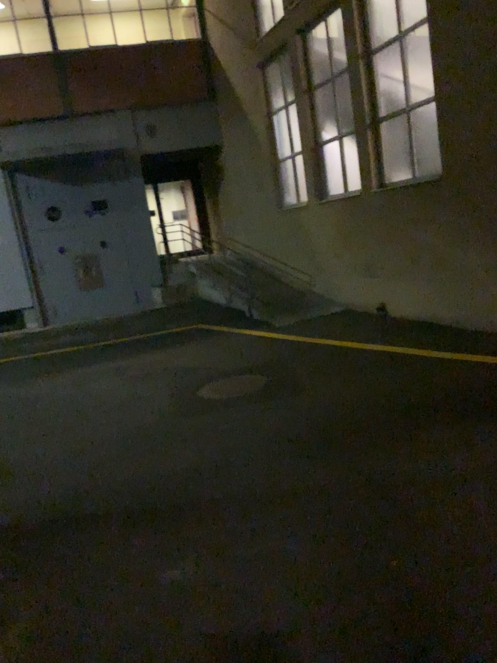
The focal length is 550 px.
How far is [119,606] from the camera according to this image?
7.97ft

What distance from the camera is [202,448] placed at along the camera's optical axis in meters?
4.16

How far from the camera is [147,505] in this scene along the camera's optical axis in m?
3.37

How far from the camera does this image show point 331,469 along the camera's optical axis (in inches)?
135

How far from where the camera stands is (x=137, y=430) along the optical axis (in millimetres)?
4848

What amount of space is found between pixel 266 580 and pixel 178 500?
1061mm

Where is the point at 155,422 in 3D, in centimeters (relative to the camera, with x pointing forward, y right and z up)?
(497, -83, -88)

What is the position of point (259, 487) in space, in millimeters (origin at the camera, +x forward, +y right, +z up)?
(3357, 70, -992)

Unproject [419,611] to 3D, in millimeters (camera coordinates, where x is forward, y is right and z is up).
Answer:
(2098, 656, -1094)

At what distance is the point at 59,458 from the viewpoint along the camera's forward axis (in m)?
4.41

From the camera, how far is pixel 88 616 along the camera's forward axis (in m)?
2.40

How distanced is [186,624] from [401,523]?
114cm

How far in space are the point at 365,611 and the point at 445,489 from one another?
3.42 ft

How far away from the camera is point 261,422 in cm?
450

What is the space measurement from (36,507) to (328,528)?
1943 millimetres

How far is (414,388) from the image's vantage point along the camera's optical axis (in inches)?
183
